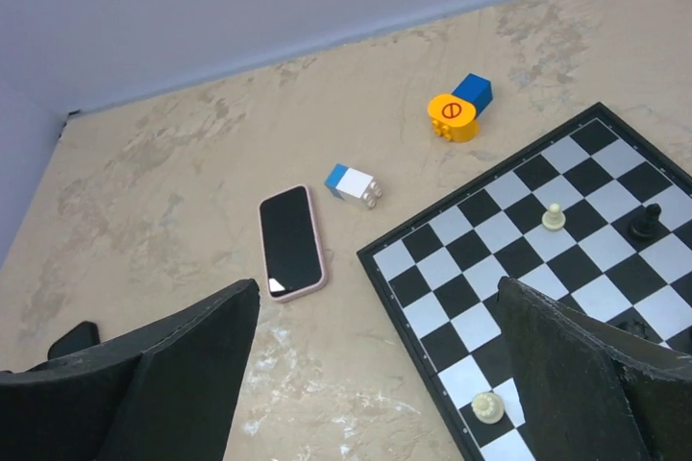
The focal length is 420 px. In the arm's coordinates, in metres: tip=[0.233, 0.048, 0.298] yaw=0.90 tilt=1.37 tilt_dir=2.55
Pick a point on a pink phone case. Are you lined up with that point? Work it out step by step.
Pink phone case: at (318, 285)
Going straight down, the gripper lands at: (476, 412)
Offset right in the image ≈ -0.165 m
Offset up in the image ≈ 0.146 m
Image right, in the arm's axes = (cos(yaw), sin(yaw)) = (cos(0.90), sin(0.90)) = (0.622, 0.783)
Image up, in the arm's axes = (-sin(yaw), cos(yaw)) = (-0.783, 0.622)
Move = offset right * image right + offset up * image up = -0.165 * (0.622, 0.783) + 0.146 * (-0.783, 0.622) = (-0.217, -0.038) m
New position = tip + move = (0.233, 0.048) + (-0.217, -0.038) = (0.016, 0.010) m
Distance to move = sqrt((-0.217)^2 + (-0.038)^2) = 0.220 m
Lined up (within 0.02 m)? 0.220 >= 0.02, so no
